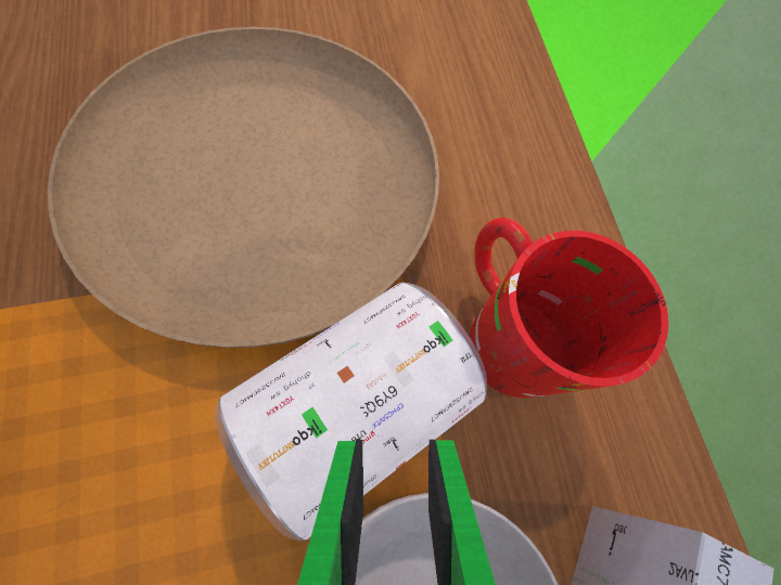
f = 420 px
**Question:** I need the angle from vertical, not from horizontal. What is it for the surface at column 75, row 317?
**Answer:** around 90 deg

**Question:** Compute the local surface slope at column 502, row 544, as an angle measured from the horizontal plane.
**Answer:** around 60 deg

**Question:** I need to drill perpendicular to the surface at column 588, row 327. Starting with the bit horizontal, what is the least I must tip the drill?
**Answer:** around 3 deg

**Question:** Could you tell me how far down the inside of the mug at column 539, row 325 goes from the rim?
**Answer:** around 8.2 centimetres

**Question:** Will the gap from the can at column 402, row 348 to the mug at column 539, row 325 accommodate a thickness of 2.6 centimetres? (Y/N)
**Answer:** N

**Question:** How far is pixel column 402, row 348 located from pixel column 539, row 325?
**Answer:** around 12.3 centimetres

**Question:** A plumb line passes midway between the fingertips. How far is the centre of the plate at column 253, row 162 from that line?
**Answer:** around 19.1 centimetres

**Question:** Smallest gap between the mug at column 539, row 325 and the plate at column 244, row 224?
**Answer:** around 2.9 centimetres

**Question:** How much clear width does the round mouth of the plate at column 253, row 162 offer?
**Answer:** around 22.8 centimetres

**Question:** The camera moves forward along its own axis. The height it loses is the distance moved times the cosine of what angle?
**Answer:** around 21 deg

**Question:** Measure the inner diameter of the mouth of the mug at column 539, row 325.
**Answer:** around 6.5 centimetres

